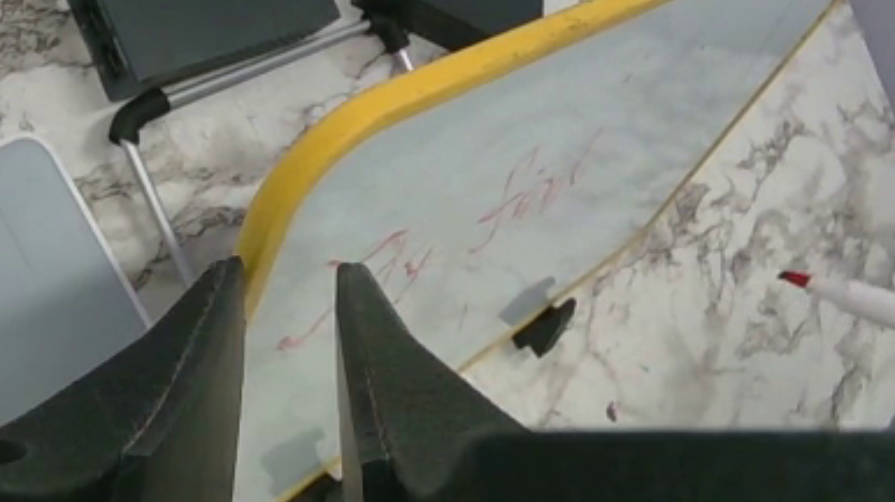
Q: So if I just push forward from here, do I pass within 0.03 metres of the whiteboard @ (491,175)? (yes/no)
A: no
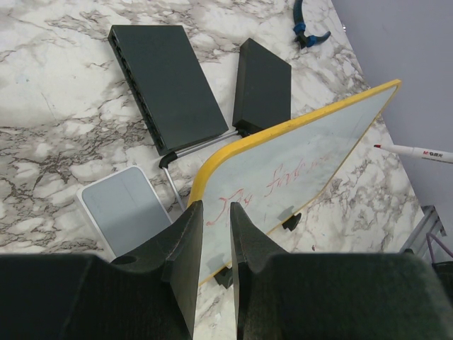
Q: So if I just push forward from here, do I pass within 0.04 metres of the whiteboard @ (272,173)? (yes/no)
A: no
